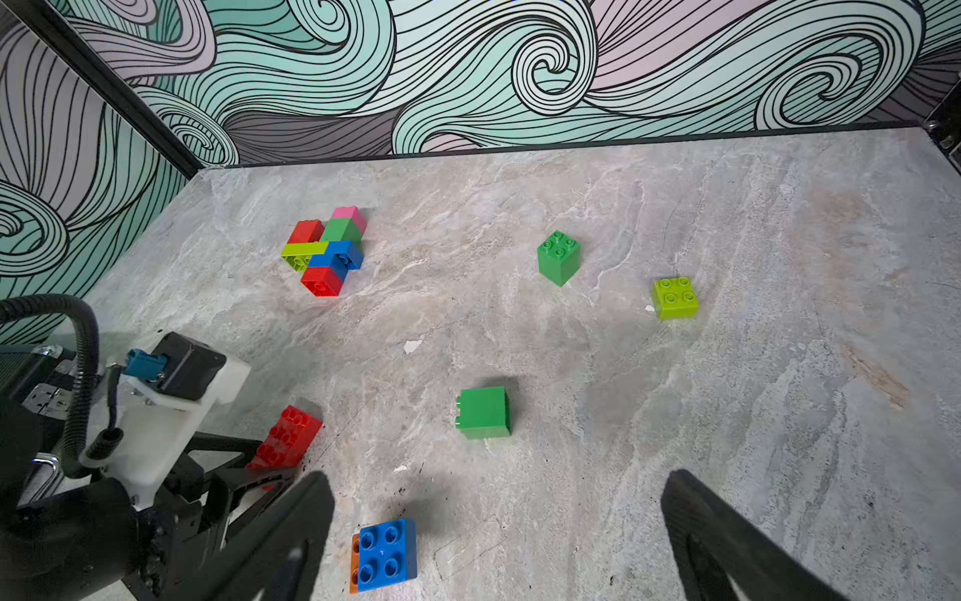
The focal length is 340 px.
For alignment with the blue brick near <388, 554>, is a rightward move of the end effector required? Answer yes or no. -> No
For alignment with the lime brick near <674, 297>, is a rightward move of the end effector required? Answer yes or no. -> Yes
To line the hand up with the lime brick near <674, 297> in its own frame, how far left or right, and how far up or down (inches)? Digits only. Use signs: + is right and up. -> [6.8, -2.2]
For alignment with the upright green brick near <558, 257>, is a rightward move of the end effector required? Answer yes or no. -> Yes
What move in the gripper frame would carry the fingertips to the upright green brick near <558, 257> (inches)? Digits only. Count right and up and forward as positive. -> [2.7, -1.3, 10.5]
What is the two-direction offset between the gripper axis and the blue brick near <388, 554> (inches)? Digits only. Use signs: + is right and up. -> [-2.7, -6.0]
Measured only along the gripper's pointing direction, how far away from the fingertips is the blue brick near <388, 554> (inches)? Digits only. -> 2.6
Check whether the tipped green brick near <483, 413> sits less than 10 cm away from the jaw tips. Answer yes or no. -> No
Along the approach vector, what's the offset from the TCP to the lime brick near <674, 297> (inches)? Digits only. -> 8.9
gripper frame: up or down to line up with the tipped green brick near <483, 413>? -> down
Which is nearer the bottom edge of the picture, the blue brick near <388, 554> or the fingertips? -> The blue brick near <388, 554>
